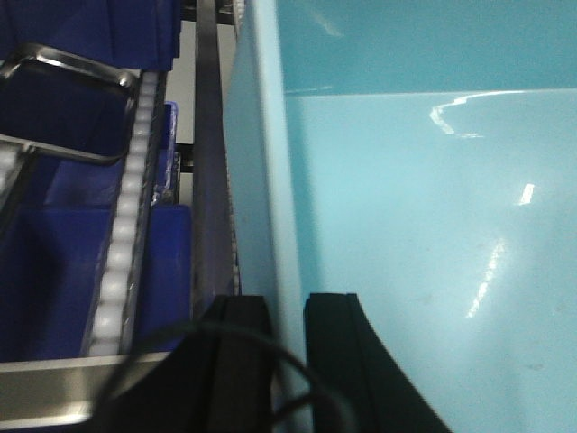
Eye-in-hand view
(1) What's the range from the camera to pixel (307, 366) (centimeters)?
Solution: 8.7
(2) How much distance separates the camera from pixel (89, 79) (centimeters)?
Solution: 65.4
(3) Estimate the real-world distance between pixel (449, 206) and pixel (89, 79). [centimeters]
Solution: 59.2
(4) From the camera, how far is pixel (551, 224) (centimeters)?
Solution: 22.2
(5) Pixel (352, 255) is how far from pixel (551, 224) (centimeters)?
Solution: 10.3
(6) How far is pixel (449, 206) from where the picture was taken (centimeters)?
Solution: 21.5
